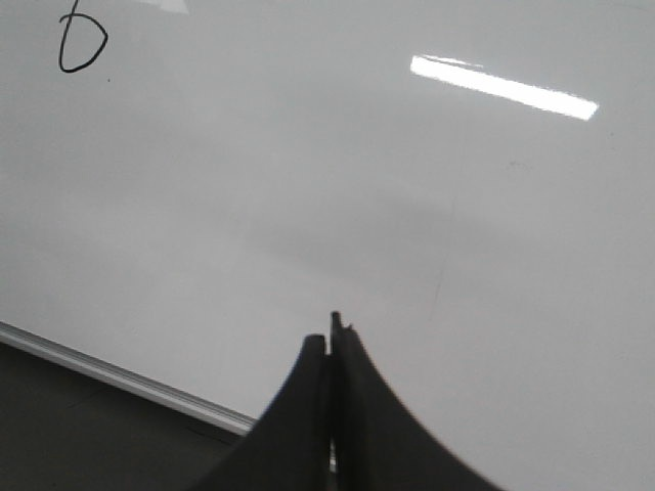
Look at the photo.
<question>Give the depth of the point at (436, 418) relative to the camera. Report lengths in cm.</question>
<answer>It's about 35.9 cm away.</answer>
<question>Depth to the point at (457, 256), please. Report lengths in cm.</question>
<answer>32.9 cm, roughly.</answer>
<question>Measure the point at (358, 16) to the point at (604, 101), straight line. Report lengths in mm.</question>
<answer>152 mm</answer>
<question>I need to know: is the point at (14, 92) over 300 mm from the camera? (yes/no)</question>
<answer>yes</answer>
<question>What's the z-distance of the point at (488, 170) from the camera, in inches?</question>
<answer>About 12.3 in from the camera.</answer>
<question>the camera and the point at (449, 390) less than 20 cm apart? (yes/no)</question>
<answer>no</answer>
